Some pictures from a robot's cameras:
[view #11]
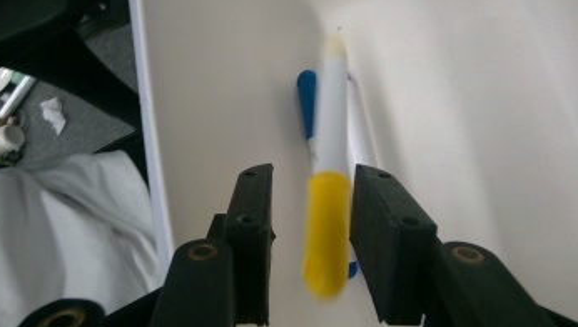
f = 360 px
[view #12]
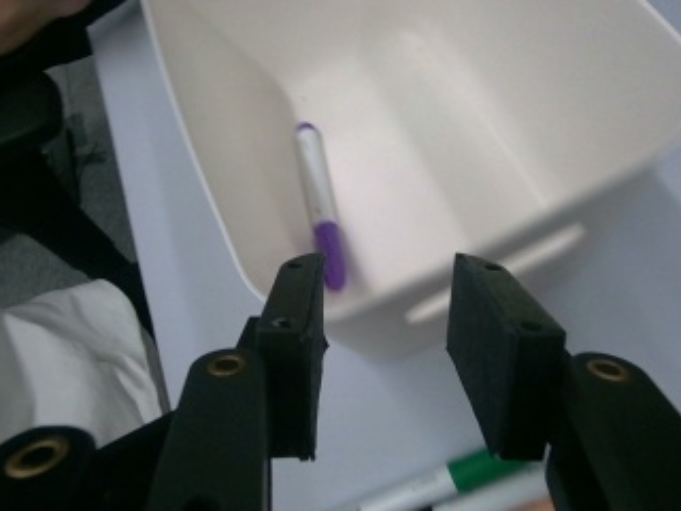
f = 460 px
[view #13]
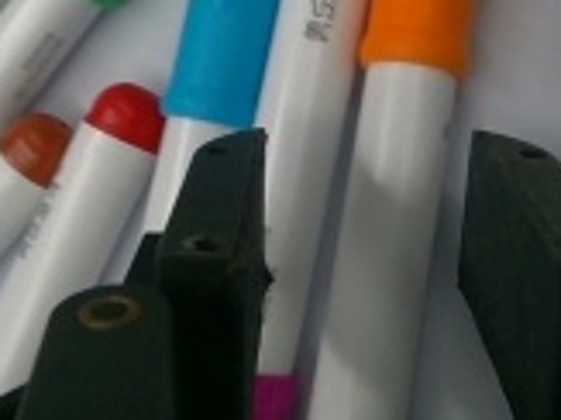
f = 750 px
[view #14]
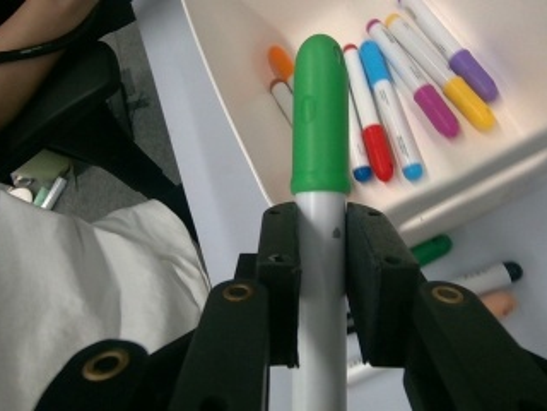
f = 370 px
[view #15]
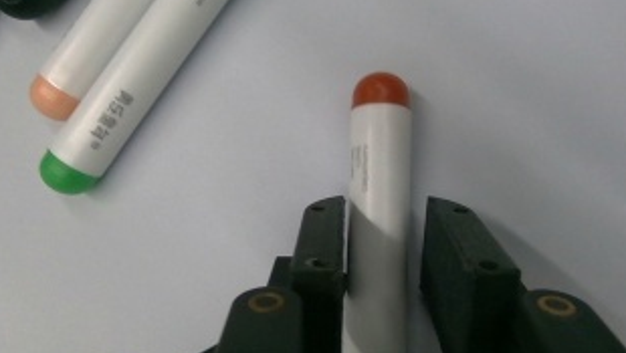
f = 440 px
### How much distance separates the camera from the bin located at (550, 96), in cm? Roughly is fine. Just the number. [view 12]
27

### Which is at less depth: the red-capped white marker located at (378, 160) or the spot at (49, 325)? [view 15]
red-capped white marker located at (378, 160)

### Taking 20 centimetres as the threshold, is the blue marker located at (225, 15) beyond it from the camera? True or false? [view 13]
false

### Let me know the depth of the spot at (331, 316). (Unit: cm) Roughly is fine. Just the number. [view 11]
21

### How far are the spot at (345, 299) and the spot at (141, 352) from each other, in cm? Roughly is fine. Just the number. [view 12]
23

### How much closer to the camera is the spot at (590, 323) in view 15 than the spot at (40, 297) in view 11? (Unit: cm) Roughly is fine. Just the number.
26

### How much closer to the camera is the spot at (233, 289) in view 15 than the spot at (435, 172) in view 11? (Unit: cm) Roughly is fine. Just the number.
10

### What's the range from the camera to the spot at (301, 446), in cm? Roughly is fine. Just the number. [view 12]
8

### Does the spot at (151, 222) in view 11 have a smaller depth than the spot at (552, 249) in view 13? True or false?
false

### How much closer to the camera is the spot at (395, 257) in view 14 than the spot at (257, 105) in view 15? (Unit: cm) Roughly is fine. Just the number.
5

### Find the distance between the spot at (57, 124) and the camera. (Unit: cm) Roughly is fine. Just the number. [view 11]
122

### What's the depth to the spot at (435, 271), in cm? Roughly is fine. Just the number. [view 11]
7

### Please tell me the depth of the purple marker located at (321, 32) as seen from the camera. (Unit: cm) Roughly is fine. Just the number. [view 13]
12

